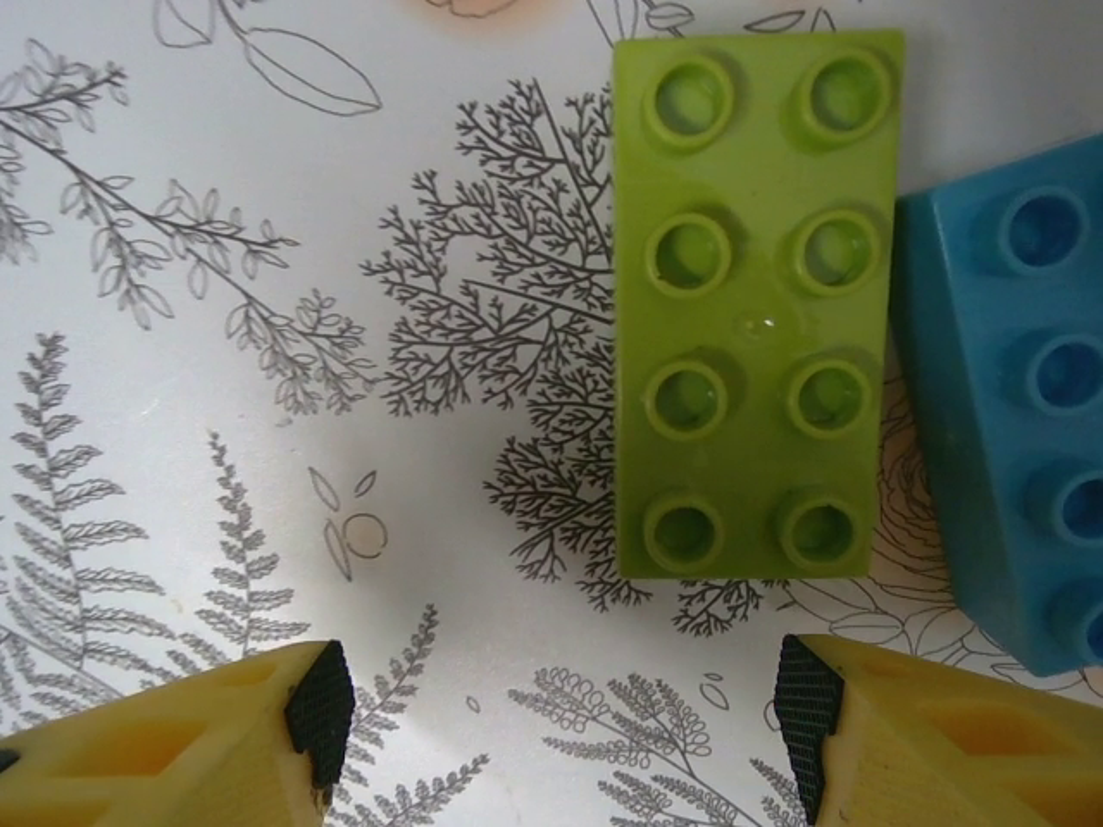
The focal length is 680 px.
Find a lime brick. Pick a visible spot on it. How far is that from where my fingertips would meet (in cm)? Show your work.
Where the fingertips would meet: pixel (565, 669), depth ≈ 9.3 cm
Lime brick: pixel (759, 300), depth ≈ 7.7 cm
Forward = object depth − fingertip depth = 7.7 − 9.3 = -1.6 cm
Right of the fingertips ≈ 2.2 cm
Down from the fingertips ≈ -4.8 cm
Straight-line distance = √(forward² + right² + down²) = √((-1.6)² + 2.2² + (-4.8)²) = 5.5 cm
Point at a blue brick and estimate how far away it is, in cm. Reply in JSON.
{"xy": [1015, 414], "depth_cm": 7.9}
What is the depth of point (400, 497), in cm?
10.5
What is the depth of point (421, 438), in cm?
10.3
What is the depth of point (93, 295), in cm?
10.1
